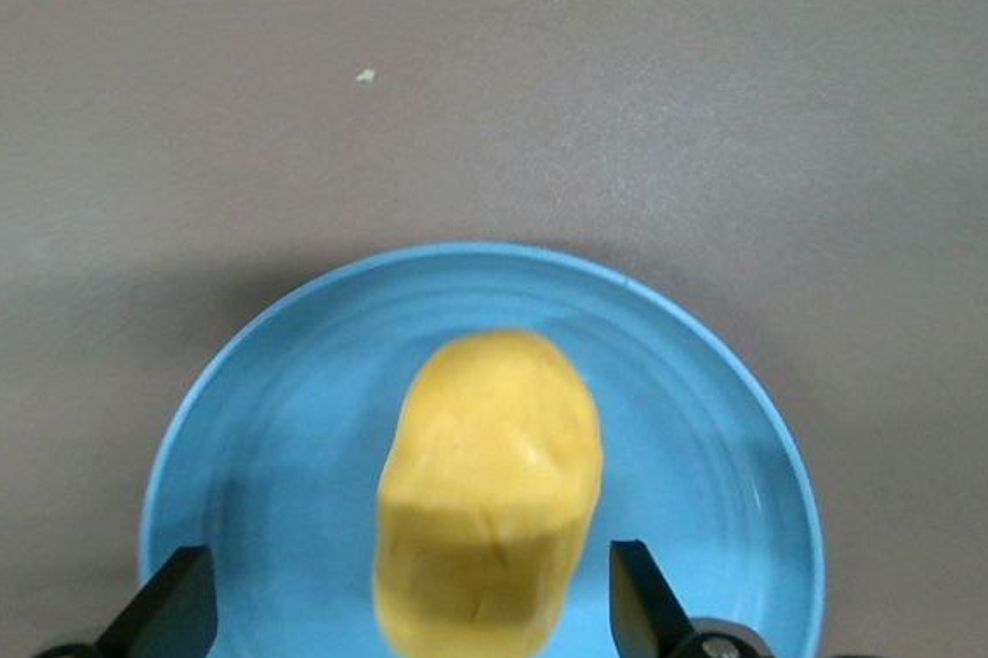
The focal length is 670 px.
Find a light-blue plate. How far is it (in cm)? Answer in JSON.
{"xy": [276, 441], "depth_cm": 20.7}
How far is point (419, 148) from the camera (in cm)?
20.4
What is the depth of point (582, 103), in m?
0.20
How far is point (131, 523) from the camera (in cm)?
22.4
